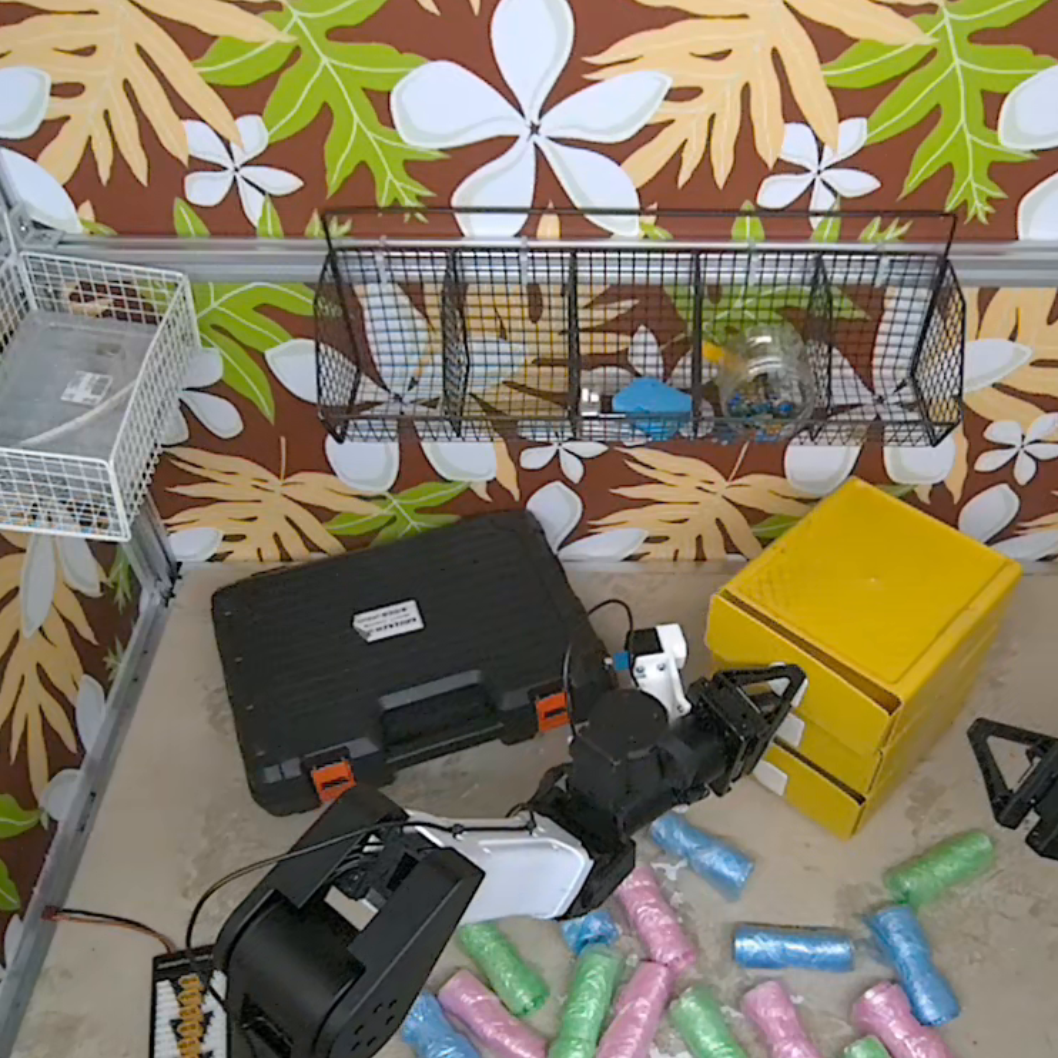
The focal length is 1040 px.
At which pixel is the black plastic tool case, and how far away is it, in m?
(350, 670), 1.057 m
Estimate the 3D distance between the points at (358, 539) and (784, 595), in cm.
56.4
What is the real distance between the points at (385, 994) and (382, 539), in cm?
79.9
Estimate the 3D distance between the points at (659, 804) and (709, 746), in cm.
6.1
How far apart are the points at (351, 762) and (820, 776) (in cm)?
44.1
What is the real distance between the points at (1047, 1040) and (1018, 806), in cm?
35.3
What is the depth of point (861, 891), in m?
0.976
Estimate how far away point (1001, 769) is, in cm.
68.4
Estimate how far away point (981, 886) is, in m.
0.979
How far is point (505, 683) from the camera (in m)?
1.034
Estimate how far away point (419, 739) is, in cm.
103.1
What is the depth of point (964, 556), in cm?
93.8
